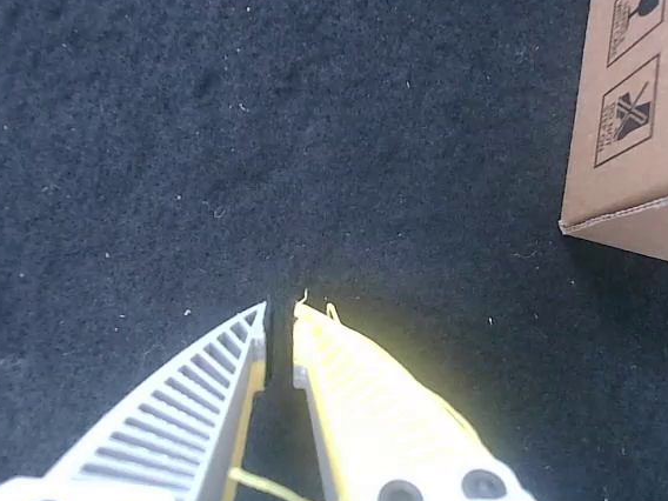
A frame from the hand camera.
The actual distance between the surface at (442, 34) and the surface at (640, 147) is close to 84 millimeters.
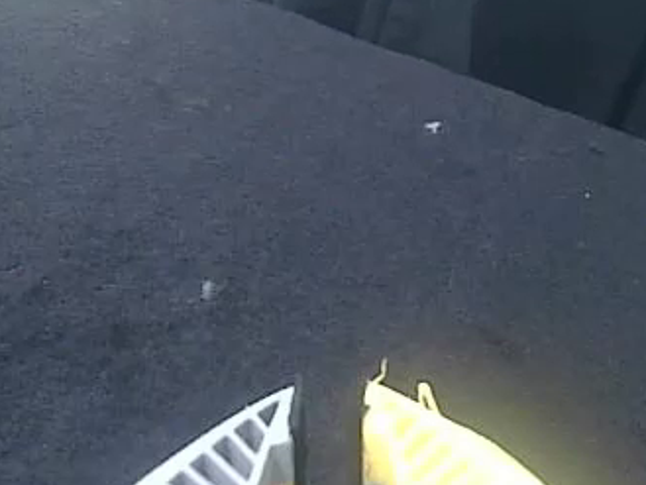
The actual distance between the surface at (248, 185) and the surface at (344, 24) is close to 298 millimeters.
